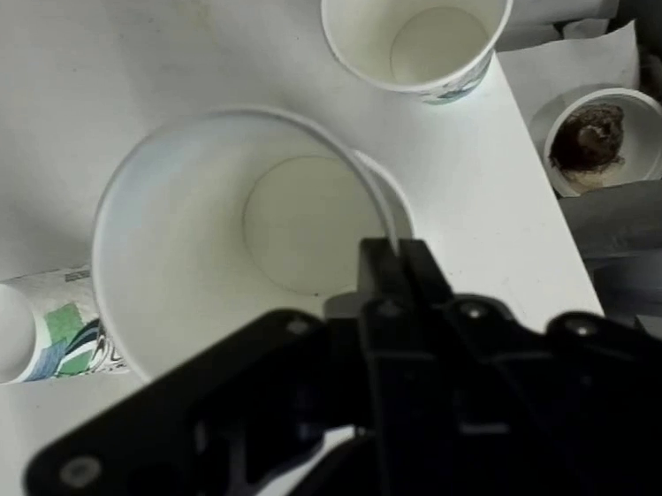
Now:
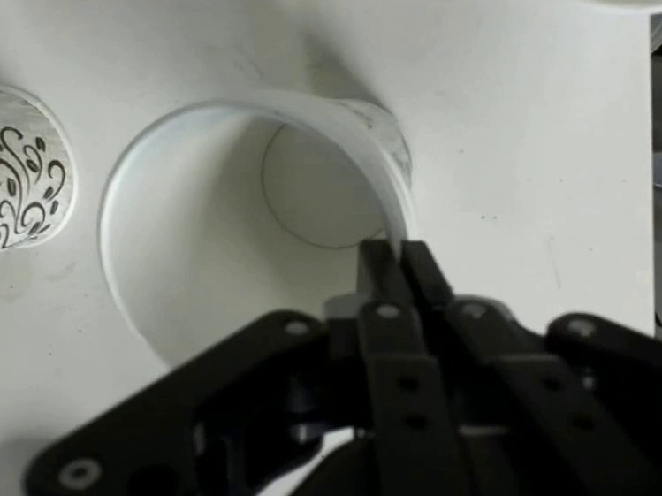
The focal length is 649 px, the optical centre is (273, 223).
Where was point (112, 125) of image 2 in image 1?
hidden
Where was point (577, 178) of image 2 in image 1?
[510, 229]
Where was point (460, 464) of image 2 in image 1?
on the gripper
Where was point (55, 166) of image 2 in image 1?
hidden
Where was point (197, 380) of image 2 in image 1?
on the gripper
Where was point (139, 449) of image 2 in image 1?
on the gripper
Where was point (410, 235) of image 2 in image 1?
moved
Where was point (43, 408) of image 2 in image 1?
out of view
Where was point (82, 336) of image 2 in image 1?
hidden
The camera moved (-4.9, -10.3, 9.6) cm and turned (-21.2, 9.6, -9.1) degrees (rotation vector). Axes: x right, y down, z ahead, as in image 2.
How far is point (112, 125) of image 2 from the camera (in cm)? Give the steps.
In image 1: hidden, so can't triangulate
Estimated depth ≈ 32.9 cm
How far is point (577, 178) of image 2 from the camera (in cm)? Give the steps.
In image 1: (510, 229)
Lens distortion: small
With the camera's turn undone = (510, 229) rotated by (21.2, -9.6, 9.1) degrees = (417, 15)
Parallax in y = 15 − 178 = -163 px
Pixels from centre = 15 − 223 = -208 px
Depth = (focal length × move down − pixels from centre × move ahead) / parallax = (649 × (-10.3) − (-208) × 9.6) / (-163) = (-6684.7 − (-1996.8)) / (-163) = -4687.9 / (-163) = 28.8 cm
